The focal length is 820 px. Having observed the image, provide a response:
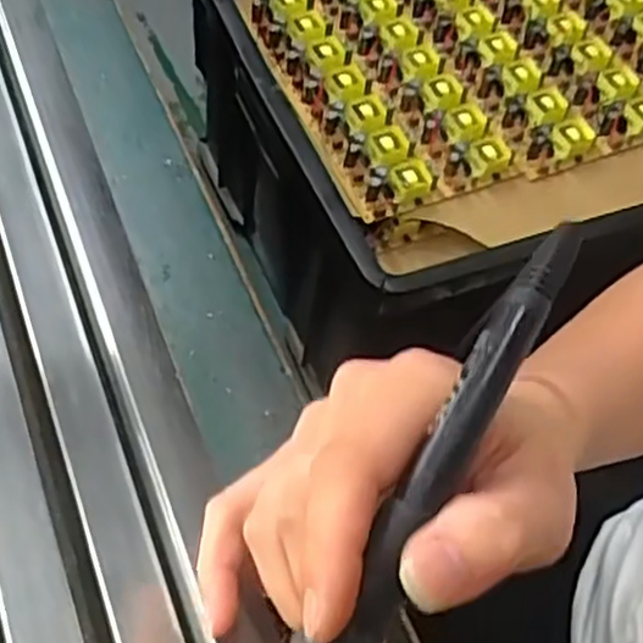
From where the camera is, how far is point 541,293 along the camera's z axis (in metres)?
0.23

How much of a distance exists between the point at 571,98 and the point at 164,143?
16.66 inches

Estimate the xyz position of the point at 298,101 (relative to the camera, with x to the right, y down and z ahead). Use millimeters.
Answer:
(-22, -187, 725)

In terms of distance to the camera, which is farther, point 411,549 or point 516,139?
point 516,139

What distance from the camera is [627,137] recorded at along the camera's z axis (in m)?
0.74

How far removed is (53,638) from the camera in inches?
9.84

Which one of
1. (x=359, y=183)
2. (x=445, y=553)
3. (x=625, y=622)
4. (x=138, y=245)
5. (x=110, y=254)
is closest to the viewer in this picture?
(x=445, y=553)

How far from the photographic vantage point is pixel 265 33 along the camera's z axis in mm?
743

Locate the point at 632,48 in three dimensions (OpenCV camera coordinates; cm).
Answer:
(27.4, -24.1, 79.9)

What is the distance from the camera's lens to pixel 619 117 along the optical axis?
731 mm

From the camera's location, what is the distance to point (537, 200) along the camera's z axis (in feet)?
2.30

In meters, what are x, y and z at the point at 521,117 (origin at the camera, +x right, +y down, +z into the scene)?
(0.164, -0.168, 0.729)

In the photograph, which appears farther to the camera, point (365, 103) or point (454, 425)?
point (365, 103)

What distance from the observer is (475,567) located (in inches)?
7.93

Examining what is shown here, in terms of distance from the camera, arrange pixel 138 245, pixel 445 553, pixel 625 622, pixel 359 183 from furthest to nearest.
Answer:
pixel 359 183 > pixel 625 622 > pixel 138 245 > pixel 445 553

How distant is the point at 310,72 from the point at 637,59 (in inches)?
11.71

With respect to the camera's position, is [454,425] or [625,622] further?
[625,622]

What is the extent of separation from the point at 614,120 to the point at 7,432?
0.60 meters

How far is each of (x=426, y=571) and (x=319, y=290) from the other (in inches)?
21.64

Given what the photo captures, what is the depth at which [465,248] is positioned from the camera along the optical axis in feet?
2.27

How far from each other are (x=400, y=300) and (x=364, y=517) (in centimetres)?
37.8

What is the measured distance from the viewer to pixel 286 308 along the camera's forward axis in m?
0.83

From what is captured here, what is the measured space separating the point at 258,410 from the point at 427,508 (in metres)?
0.17
